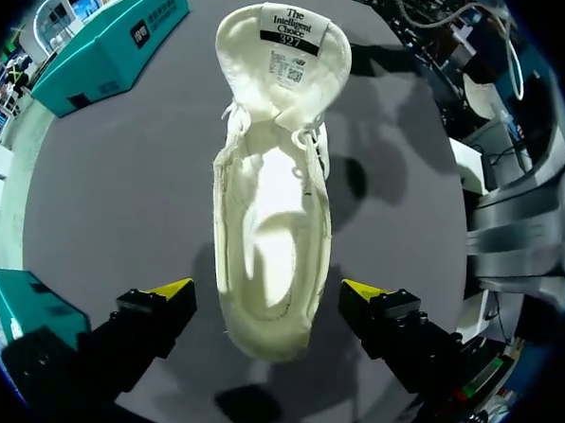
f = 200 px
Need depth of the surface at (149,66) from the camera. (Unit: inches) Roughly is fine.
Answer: 10 in
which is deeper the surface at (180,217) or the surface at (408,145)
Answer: The surface at (408,145)
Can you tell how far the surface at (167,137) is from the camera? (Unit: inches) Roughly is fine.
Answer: 9 in
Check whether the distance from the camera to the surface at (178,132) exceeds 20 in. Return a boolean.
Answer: False
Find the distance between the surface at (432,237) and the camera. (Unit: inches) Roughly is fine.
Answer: 9 in
